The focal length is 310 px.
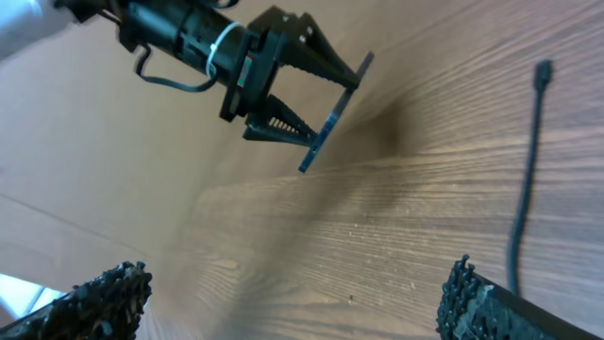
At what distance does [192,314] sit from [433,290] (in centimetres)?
48.2

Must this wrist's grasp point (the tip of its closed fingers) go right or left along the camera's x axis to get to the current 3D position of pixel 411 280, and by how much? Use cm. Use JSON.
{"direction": "right", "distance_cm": 9.3}

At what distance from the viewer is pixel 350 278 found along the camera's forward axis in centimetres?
30.5

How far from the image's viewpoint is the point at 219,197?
0.78 metres

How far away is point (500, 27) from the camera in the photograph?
311 millimetres

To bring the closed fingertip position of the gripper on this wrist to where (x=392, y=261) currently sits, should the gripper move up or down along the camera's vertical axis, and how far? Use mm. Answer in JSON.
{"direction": "down", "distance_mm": 49}

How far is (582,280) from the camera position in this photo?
171mm

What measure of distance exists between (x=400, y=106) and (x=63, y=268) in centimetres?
90.7

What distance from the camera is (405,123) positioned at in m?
0.35

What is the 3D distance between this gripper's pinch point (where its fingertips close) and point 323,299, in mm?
248

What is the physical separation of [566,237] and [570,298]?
1.42 inches

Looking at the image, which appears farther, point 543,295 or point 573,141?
point 573,141

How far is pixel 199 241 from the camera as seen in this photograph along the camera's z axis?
2.414 feet

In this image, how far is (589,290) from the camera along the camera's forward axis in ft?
0.55

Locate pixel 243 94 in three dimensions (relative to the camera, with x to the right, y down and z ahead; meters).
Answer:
(-0.049, -0.065, 0.270)

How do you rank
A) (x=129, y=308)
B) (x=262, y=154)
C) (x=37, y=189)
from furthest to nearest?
(x=37, y=189)
(x=262, y=154)
(x=129, y=308)

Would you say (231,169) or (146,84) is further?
(146,84)

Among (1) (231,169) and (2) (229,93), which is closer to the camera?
(2) (229,93)

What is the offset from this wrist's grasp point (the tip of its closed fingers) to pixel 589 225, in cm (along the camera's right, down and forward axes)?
(17.2, -0.1, 8.5)

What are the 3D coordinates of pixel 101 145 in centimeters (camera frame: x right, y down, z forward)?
(-55.2, -6.3, 84.6)

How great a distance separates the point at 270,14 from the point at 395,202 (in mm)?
210

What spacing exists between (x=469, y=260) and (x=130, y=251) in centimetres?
90.7

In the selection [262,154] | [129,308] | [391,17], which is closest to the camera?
[129,308]

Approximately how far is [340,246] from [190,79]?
857 millimetres

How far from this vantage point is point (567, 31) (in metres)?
0.25

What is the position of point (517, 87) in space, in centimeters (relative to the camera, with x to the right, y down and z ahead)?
(18.9, -7.0, 26.2)

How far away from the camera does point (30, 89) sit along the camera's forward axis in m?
0.77
